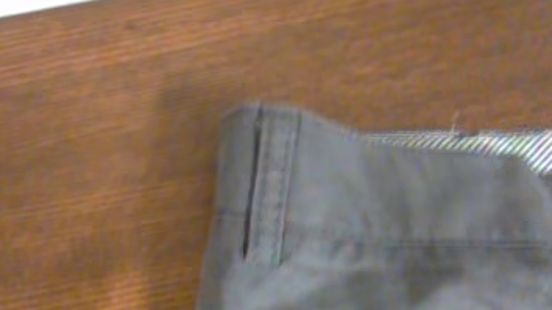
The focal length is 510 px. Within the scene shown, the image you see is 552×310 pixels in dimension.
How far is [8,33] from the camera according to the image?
0.668 ft

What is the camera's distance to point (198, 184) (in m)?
0.189

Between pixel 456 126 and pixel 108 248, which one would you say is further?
pixel 456 126

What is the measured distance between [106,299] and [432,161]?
13.3 cm

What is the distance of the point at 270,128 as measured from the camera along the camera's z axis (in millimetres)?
193

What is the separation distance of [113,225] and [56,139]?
41mm

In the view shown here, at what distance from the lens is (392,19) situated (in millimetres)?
222

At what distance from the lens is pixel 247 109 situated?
0.194 metres

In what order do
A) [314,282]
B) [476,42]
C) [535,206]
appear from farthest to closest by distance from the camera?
1. [476,42]
2. [535,206]
3. [314,282]

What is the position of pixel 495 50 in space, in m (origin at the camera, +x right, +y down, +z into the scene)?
(0.091, -0.043, 0.222)

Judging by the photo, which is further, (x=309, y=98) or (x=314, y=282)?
(x=309, y=98)

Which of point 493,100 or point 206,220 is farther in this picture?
point 493,100

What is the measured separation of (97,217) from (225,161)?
0.168ft

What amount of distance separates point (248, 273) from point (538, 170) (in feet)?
0.399

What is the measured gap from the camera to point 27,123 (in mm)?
191

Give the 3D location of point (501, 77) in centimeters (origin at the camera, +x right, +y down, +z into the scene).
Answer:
(9.2, -3.1, 21.7)

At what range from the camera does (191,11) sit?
21.5cm

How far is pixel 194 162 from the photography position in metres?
0.192

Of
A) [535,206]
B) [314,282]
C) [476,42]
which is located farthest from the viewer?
[476,42]

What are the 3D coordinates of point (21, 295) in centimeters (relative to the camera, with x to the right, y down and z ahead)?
(-9.0, 4.9, 16.8)

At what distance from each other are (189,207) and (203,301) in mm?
35

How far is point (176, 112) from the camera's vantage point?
0.198m
